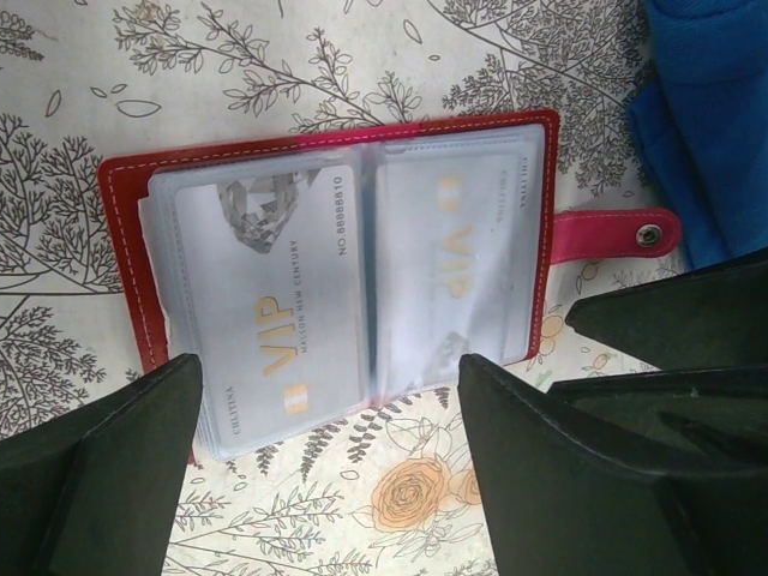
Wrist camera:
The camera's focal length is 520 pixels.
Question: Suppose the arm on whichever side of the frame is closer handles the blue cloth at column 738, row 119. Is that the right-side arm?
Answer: yes

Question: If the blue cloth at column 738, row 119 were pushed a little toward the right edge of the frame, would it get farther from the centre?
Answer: yes

